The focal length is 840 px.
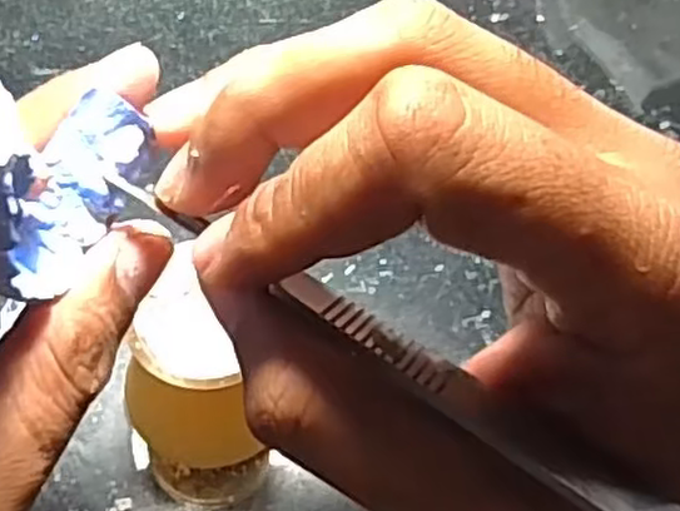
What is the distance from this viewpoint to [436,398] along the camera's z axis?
0.138 m

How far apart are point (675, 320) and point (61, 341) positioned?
96 millimetres

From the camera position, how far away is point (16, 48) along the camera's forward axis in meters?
0.336

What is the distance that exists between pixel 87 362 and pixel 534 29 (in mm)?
290

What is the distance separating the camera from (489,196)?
0.113m

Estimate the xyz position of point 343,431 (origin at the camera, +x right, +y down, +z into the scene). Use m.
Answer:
(0.000, 0.027, 0.137)

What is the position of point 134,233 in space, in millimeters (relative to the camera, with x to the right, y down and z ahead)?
(-39, -4, 158)

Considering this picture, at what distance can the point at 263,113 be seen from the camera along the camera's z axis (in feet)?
0.451

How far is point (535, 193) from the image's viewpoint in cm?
11.4

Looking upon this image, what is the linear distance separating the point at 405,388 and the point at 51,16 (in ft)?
0.923

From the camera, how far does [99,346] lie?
149mm

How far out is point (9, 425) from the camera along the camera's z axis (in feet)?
0.451

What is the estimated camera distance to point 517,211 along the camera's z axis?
114 millimetres

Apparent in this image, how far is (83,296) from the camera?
0.148m

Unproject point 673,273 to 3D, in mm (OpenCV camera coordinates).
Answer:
(45, 2, 121)
